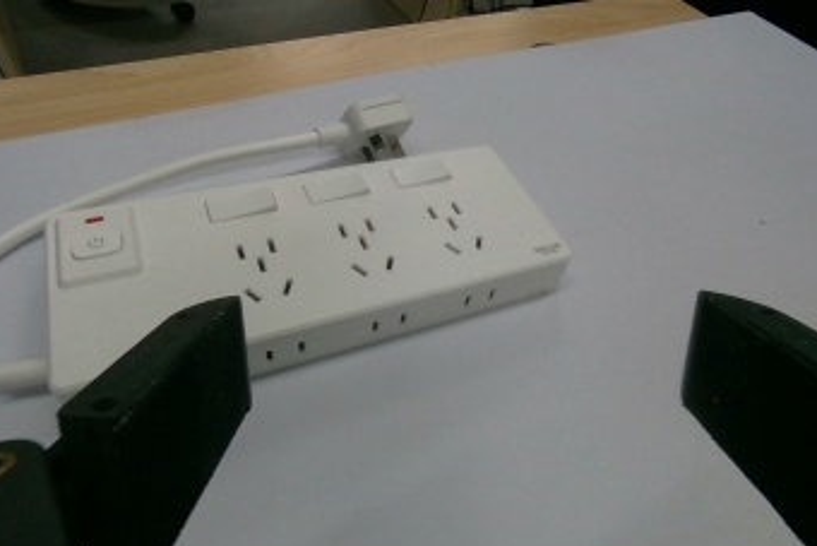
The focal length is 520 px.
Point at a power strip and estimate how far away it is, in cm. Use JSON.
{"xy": [364, 253], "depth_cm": 22.5}
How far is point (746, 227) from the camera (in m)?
0.317
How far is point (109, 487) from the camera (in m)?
0.063
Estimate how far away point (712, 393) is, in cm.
8.9
